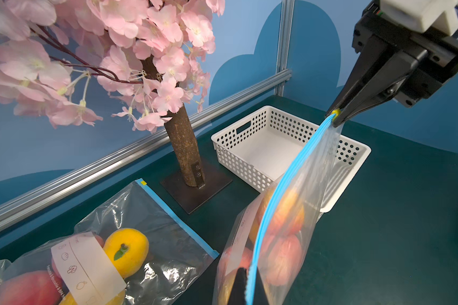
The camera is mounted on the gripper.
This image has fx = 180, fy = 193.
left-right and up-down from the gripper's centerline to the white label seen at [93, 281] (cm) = left by 21; down by 15
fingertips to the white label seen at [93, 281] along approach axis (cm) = 9
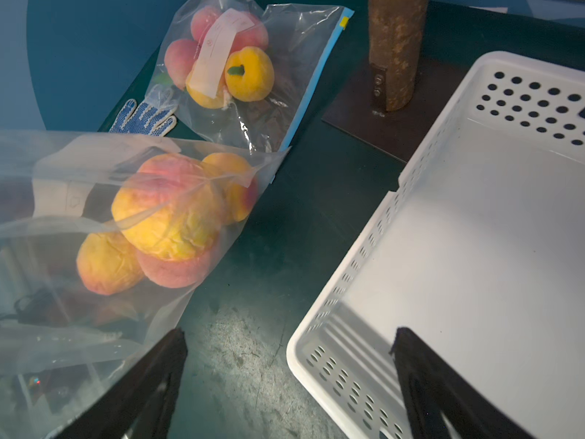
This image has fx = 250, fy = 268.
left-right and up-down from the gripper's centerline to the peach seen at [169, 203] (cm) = left by 9; up by 1
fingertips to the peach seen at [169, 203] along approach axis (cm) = 11
